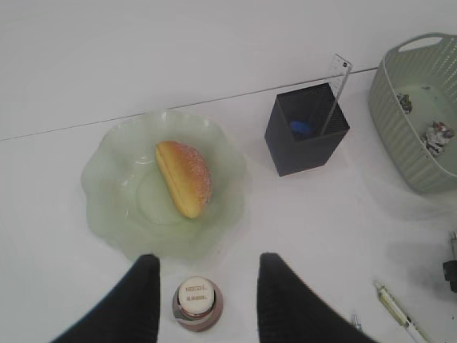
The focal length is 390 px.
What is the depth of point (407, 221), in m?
0.544
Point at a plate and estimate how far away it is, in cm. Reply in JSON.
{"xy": [109, 193], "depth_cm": 53.1}
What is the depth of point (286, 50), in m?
0.662
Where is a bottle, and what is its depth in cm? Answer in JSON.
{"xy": [197, 302], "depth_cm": 34.9}
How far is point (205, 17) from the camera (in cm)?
69.2
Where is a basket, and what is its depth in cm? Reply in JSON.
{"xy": [405, 120], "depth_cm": 50.6}
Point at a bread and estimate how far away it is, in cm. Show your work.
Pixel: (183, 178)
Endpoints: (171, 141), (202, 211)
Size in the image = sqrt((202 - 171)**2 + (211 - 141)**2) = 77 px
Physical size ~ 10.5 cm
Distance from the camera = focal length * physical size / size in the image = 390 * 10.5 / 77 = 53.2 cm
